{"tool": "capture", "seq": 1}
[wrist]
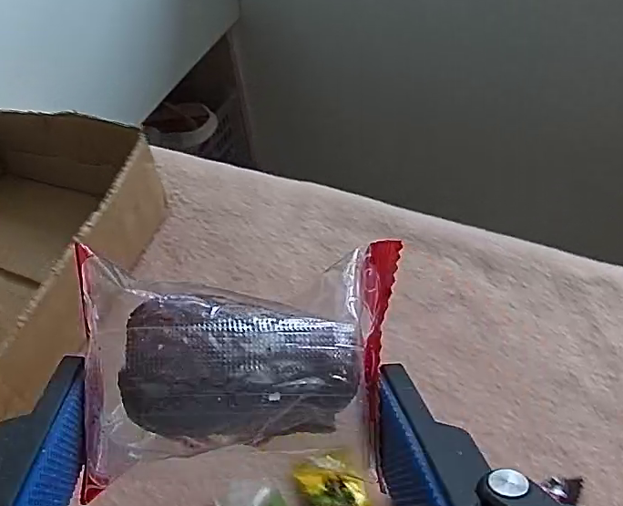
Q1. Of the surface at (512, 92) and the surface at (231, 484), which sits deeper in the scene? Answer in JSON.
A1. {"estimate": "surface at (512, 92)"}

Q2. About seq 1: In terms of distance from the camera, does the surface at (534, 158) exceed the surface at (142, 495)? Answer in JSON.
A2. {"estimate": true}

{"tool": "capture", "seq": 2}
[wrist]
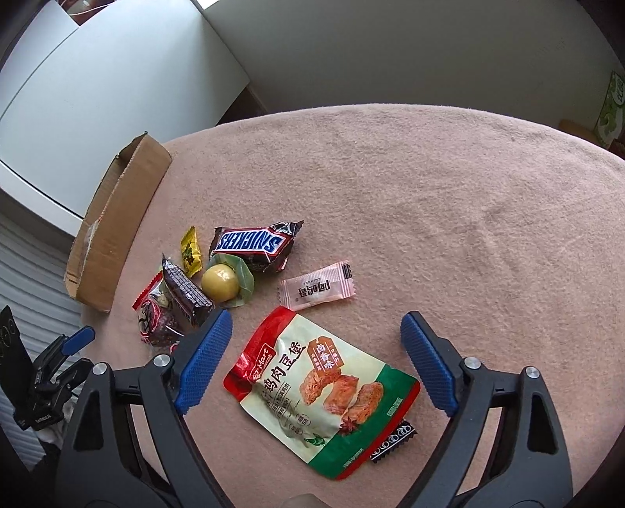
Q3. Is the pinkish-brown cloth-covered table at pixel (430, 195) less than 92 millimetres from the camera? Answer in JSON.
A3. {"estimate": false}

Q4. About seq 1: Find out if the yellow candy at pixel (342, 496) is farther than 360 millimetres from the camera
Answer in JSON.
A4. {"estimate": false}

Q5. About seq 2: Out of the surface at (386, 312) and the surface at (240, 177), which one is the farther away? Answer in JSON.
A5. {"estimate": "surface at (240, 177)"}

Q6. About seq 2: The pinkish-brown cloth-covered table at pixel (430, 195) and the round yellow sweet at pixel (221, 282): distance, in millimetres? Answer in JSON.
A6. {"estimate_mm": 147}

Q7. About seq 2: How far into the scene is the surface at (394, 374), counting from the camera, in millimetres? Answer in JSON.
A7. {"estimate_mm": 101}

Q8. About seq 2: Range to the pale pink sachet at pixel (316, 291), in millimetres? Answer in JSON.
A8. {"estimate_mm": 138}

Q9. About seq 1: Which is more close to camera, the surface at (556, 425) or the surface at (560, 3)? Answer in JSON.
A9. {"estimate": "surface at (556, 425)"}

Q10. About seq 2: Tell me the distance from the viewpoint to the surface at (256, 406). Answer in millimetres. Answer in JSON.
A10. {"estimate_mm": 121}

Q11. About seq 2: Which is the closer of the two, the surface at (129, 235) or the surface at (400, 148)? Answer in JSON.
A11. {"estimate": "surface at (400, 148)"}

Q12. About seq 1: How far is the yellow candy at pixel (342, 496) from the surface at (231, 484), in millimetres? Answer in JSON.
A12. {"estimate_mm": 51}

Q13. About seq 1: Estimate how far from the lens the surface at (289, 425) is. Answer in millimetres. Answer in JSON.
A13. {"estimate_mm": 96}

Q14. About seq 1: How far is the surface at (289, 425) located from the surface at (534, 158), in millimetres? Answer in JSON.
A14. {"estimate_mm": 756}

